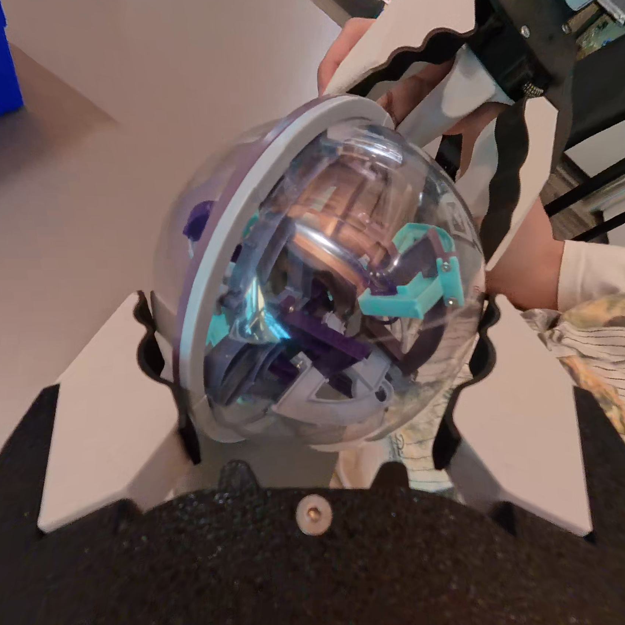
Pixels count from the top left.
### What's the distance from my viewpoint to pixel (182,462)? A rough figure will do.
7 centimeters.

### pixel (531,31) vs pixel (570,137), which is further away
Pixel (570,137).

### Find the distance between pixel (438,382) and pixel (95,378). A rough figure will do.
12 centimeters.

### Guess how far pixel (176,287) is from the lens. A rough figure will do.
10 centimeters.

### As seen in the photo, which lies farther from the camera: pixel (483,164) or pixel (95,378)?
Pixel (483,164).

